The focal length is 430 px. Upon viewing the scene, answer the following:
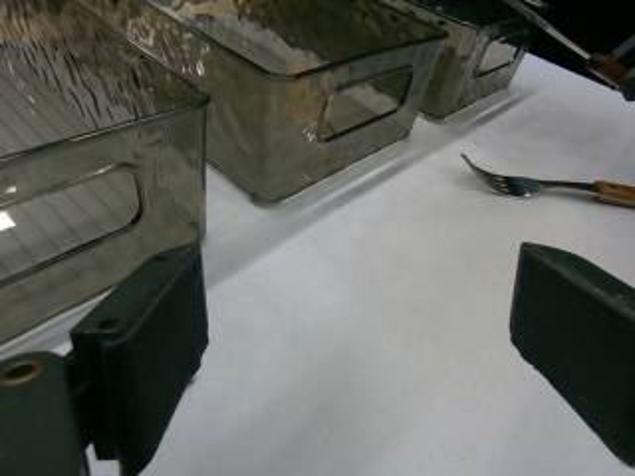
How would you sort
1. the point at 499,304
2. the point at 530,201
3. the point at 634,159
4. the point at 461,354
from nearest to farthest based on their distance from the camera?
the point at 461,354, the point at 499,304, the point at 530,201, the point at 634,159

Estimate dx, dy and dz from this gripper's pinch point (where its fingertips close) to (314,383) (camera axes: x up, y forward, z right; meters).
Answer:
(-0.050, 0.057, -0.013)

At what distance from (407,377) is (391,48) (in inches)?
6.83

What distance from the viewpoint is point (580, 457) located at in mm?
165

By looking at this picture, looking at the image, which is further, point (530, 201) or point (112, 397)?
point (530, 201)

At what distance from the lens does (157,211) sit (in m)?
0.177

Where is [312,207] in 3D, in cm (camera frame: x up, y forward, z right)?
(1.8, 24.8, -0.3)

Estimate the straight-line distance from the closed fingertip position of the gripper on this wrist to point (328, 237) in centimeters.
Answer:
12.0

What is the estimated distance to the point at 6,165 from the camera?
0.123 metres

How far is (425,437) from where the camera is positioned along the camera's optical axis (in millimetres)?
162

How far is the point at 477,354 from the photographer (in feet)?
0.633

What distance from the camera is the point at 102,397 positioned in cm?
6.6

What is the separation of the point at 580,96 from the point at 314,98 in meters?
0.386

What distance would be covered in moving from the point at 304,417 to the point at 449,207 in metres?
0.165

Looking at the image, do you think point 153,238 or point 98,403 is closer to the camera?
point 98,403

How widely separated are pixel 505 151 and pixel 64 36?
1.002 ft

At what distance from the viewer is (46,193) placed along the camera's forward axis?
137 mm

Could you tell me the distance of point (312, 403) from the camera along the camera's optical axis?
164 millimetres

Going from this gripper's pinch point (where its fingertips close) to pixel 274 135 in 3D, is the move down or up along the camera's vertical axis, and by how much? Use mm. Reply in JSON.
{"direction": "up", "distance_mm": 57}

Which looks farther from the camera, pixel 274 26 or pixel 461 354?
pixel 274 26

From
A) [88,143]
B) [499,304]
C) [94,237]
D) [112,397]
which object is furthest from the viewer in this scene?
[499,304]

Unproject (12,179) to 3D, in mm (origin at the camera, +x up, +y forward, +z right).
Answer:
(17, 126, -89)

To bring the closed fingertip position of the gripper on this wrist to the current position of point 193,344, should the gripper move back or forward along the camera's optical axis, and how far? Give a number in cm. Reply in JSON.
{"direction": "back", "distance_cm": 2.2}

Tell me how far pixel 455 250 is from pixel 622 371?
0.174 m

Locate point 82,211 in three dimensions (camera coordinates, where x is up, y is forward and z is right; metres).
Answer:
(0.010, 0.158, -0.085)

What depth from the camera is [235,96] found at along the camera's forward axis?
0.688 ft

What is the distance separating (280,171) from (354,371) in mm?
110
